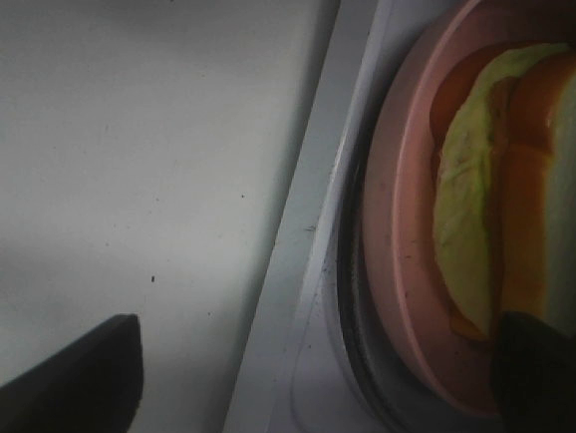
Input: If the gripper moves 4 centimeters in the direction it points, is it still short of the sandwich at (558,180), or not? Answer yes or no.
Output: Yes
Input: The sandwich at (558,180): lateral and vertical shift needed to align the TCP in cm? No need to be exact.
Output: Needs 11 centimeters to the right and 1 centimeter up to point at the sandwich at (558,180).
